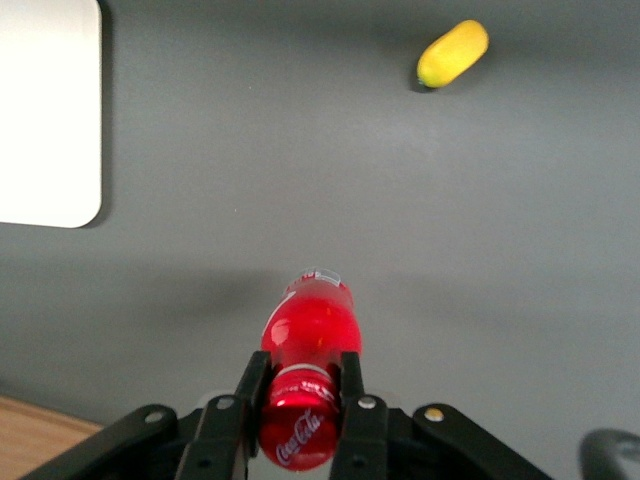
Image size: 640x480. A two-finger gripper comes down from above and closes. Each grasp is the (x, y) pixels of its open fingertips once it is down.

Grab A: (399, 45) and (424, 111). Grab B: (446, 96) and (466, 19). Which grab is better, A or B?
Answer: B

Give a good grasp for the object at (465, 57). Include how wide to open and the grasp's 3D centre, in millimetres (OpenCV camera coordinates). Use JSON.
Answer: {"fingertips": [[431, 34], [463, 81]], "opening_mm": 64, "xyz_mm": [140, -208, 436]}

